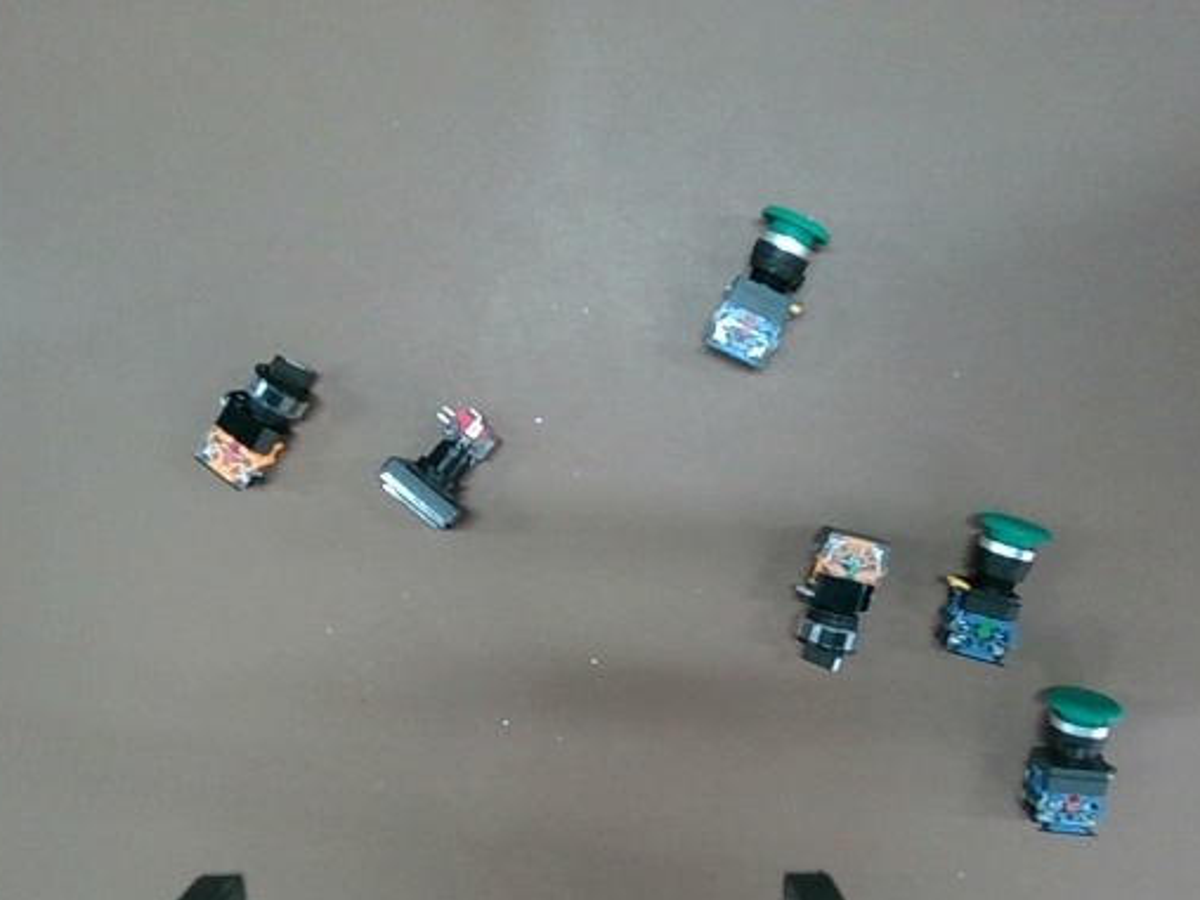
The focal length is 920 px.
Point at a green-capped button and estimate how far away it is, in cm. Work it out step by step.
Location: (1080, 707)
Edge pixels: (1050, 707), (1120, 707)
Size in pixels = 1120 − 1050 = 70 px
Actual size ≈ 3.6 cm
Depth = focal length × actual size / size in pixels = 920 × 3.6 / 70 = 47.3 cm
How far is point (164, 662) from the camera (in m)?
0.58
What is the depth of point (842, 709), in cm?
54.1
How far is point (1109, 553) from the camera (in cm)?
50.9
